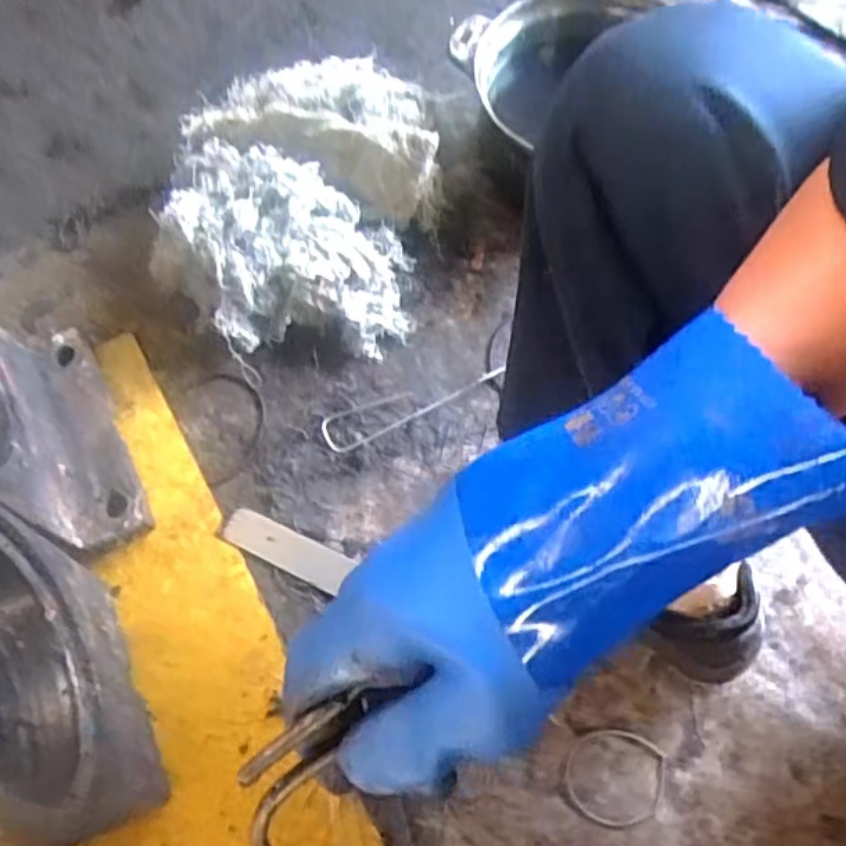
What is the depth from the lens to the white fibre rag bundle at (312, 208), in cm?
81.5
